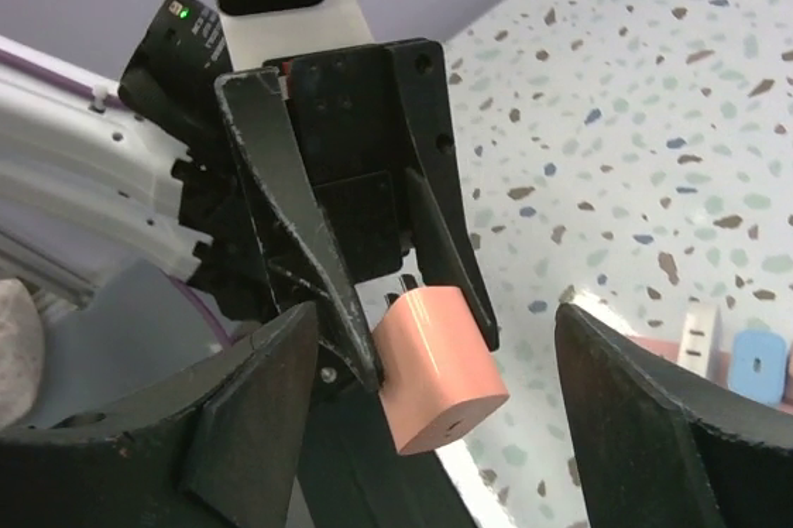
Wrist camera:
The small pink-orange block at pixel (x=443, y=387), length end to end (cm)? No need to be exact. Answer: 5 cm
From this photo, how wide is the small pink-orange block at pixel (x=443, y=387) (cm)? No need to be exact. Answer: 4 cm
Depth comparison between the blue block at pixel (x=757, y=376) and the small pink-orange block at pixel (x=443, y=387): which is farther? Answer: the blue block
